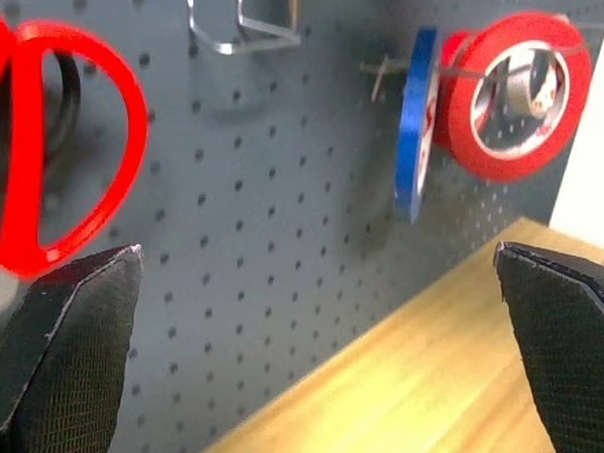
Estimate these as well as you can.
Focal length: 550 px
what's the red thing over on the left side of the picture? it looks like the looped handle of a pair of scissors.
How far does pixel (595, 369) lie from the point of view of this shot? 0.076 meters
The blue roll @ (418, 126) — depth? 0.277 meters
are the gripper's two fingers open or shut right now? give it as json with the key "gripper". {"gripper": "open"}
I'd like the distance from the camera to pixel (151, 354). 0.288 meters
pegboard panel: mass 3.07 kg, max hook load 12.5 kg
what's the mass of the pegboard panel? 3.07 kg
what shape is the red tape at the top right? it's a round ring with a hole through the middle.
